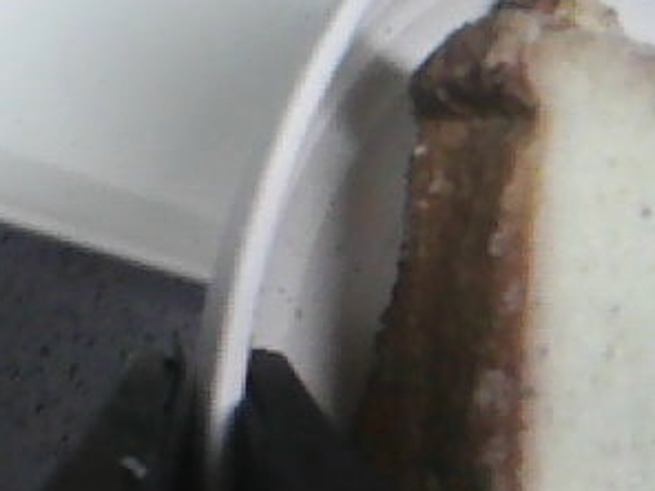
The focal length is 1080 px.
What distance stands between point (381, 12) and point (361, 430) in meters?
0.06

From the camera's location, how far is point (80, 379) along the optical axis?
245mm

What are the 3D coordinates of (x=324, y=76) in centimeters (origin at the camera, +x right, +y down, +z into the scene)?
(0.0, -1.9, 11.9)

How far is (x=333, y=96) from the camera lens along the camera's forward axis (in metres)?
0.15

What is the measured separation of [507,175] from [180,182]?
0.525ft

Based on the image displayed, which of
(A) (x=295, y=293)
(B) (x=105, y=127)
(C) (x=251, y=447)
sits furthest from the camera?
(B) (x=105, y=127)

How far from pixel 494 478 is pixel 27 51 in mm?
171

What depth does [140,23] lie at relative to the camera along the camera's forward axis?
0.917 feet

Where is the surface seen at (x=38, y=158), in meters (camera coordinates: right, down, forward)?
(-0.068, -0.020, 0.249)

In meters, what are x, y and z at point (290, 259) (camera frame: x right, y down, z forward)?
(-0.005, 0.002, 0.151)

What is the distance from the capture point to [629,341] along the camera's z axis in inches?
5.24

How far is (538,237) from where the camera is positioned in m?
0.13

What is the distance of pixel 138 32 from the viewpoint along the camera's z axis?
27.8cm

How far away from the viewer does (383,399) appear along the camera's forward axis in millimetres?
148

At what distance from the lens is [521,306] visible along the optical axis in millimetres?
128

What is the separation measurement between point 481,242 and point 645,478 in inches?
1.30

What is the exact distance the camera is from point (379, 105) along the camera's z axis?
0.534 ft

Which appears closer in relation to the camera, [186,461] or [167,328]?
[186,461]

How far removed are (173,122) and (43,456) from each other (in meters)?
0.09

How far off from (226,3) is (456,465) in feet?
0.66

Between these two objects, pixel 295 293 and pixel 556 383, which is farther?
pixel 295 293

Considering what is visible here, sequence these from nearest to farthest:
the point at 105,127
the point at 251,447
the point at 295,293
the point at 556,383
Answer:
1. the point at 251,447
2. the point at 556,383
3. the point at 295,293
4. the point at 105,127

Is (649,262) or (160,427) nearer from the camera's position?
(160,427)
